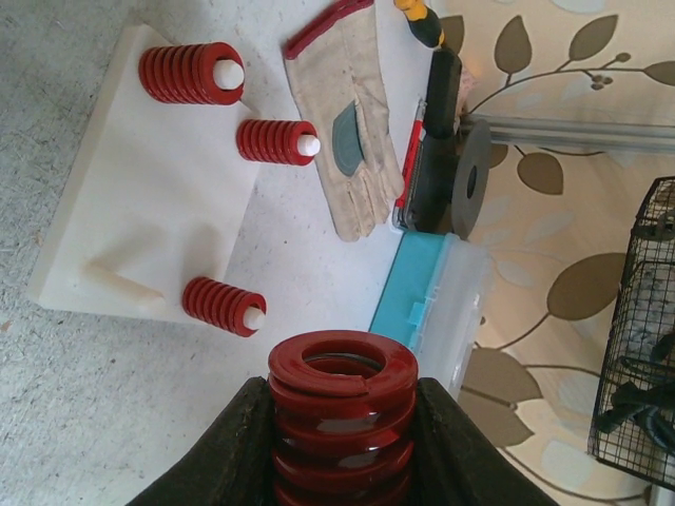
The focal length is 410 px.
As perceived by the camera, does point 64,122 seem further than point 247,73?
No

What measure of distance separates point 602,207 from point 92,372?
0.757 metres

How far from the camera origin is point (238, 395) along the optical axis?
7.8cm

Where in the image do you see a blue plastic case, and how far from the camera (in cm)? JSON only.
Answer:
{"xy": [427, 306], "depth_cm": 59.2}

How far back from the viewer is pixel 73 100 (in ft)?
0.699

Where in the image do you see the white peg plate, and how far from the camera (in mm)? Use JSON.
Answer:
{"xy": [158, 200], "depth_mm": 251}

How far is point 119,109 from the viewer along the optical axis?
0.721 ft

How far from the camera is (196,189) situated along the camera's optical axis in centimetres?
27.4

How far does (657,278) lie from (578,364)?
203 millimetres

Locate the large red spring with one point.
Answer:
[340,369]

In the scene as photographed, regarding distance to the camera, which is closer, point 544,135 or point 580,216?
point 580,216

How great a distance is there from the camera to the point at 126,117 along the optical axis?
0.735ft

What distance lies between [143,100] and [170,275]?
10.8 centimetres

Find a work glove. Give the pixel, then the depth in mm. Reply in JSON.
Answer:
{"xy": [348, 116], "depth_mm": 425}

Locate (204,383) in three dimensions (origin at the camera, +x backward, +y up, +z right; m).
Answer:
(-0.341, -0.104, -0.117)

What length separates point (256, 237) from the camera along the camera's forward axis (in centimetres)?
35.7

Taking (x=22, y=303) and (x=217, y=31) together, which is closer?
(x=22, y=303)

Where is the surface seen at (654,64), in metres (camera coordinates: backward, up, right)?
(-0.568, 0.270, 0.434)

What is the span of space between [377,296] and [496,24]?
43.3cm

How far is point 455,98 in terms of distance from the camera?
620 mm

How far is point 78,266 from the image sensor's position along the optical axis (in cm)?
21.8
